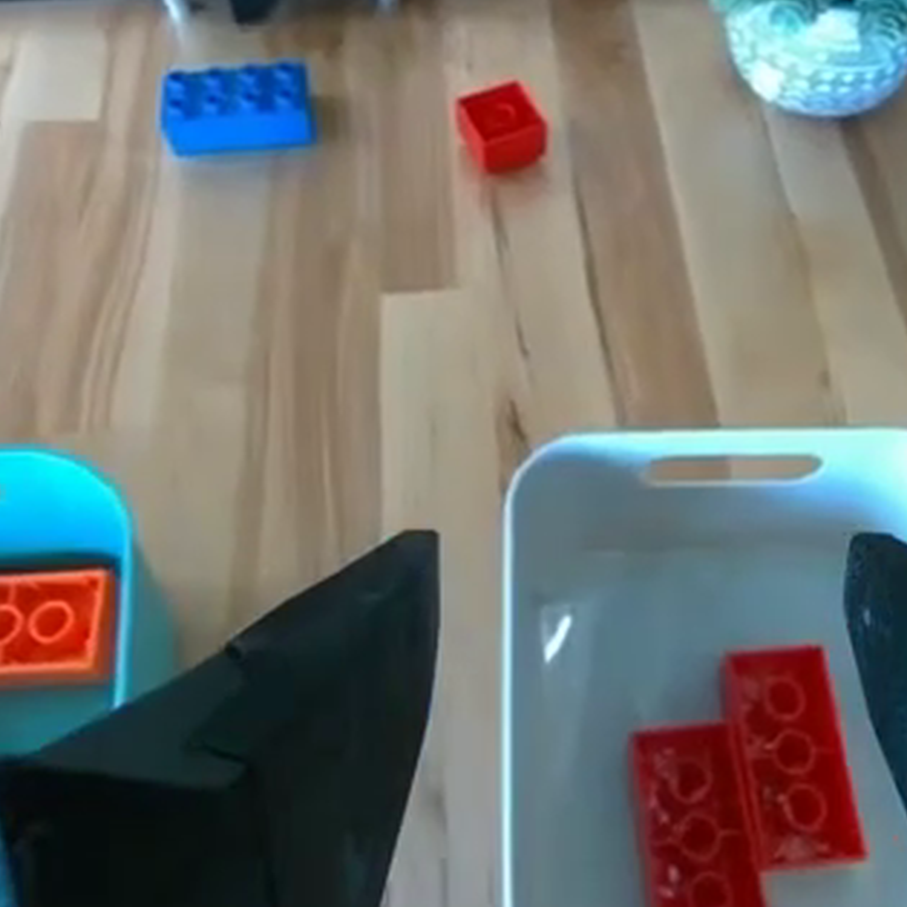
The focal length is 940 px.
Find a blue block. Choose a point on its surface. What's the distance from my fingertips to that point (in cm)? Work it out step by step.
Where the fingertips would meet: at (663, 580), depth ≈ 11.0 cm
Blue block: at (234, 107), depth ≈ 40.8 cm
Forward = object depth - fingertip depth = 40.8 - 11.0 = 29.8 cm
Right of the fingertips ≈ -16.1 cm
Down from the fingertips ≈ -15.5 cm
Straight-line distance = sqrt(forward^2 + right^2 + down^2) = sqrt(29.8^2 + (-16.1)^2 + (-15.5)^2) = 37.2 cm
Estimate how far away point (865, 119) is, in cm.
44.2
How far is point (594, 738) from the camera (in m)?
0.306
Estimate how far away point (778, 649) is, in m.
0.296
